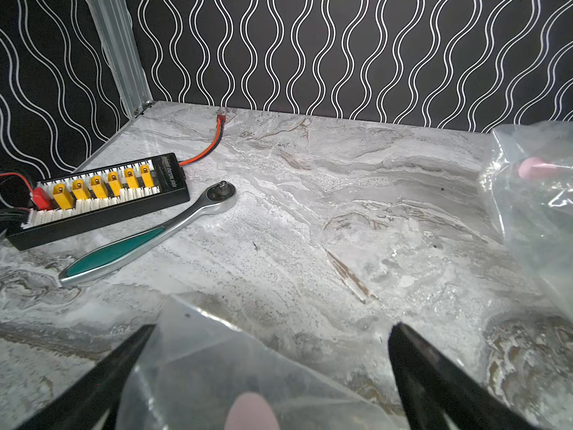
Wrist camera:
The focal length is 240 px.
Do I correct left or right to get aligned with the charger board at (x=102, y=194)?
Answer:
Left.
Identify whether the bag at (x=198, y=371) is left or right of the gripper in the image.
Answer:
Left.
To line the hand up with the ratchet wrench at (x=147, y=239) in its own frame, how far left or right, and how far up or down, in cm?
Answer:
10.8 centimeters to the left, then 2.7 centimeters down.
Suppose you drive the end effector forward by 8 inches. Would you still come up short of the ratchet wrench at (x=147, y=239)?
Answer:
No.
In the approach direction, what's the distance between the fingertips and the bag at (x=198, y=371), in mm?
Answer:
23 millimeters.
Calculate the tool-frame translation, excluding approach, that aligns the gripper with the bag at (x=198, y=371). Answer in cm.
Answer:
4.7 centimeters to the left, then 6.1 centimeters down.
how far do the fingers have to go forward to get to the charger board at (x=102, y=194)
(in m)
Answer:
0.140 meters.
